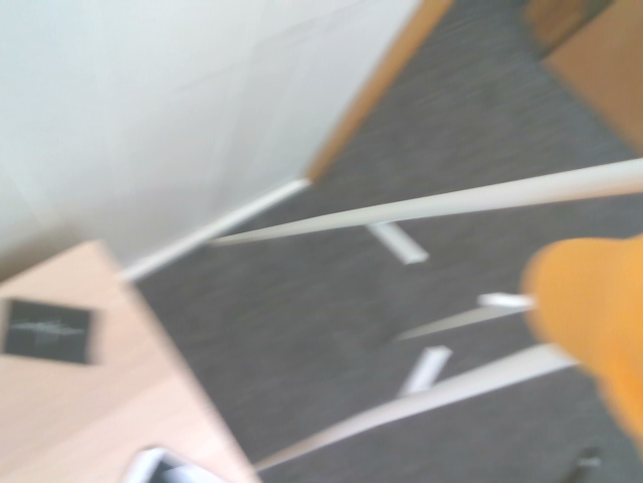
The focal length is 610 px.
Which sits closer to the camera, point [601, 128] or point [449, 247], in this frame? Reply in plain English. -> Point [449, 247] is closer to the camera.
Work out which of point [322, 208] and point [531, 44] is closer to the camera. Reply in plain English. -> Point [322, 208], it seems.
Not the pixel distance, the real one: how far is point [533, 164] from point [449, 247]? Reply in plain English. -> Estimated: 0.3 m.
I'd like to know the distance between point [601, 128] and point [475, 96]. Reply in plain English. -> About 0.3 m apart.
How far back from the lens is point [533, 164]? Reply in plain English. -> 1.3 m, roughly.
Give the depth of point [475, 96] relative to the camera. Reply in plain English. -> Close to 1.3 m.
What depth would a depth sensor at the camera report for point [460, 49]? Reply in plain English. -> About 1.3 m from the camera.
